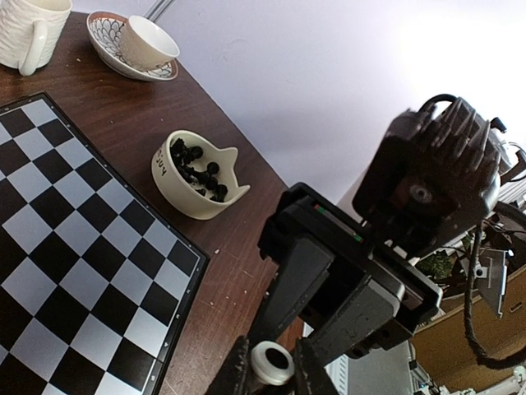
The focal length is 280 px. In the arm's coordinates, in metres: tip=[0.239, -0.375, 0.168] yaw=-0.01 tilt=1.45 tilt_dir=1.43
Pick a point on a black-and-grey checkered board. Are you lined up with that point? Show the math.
Black-and-grey checkered board: pixel (99, 277)
Where the gripper would land if lowered vertically: (273, 348)
Gap right in the picture ~ -0.055 m
Gap up in the picture ~ 0.074 m
Picture right, in the arm's axes = (cos(yaw), sin(yaw)) = (cos(-0.01), sin(-0.01)) = (1.000, -0.010)
Picture up, in the arm's axes = (-sin(yaw), cos(yaw)) = (0.010, 1.000)
Move = gap right * picture right + gap up * picture up = -0.055 * (1.000, -0.010) + 0.074 * (0.010, 1.000) = (-0.054, 0.075) m
New position = tip + move = (0.239, -0.375) + (-0.054, 0.075) = (0.185, -0.300) m
Distance to move = sqrt((-0.054)**2 + 0.075**2) = 0.092 m
Lined up (within 0.02 m)? 0.092 >= 0.02, so no
